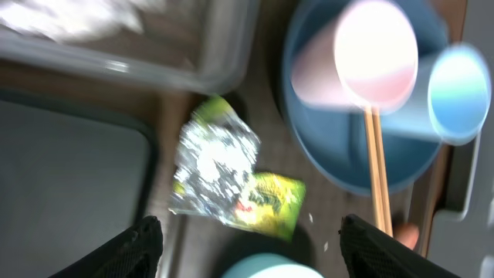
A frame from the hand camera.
Question: If the pink cup shifted slightly left in the frame, would the horizontal distance between the pink cup and the foil wrapper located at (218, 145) shrink?
Answer: Yes

Question: Which direction, left or right, is a sideways-moving arm going if it passes over the foil wrapper before the pink cup?
Answer: Right

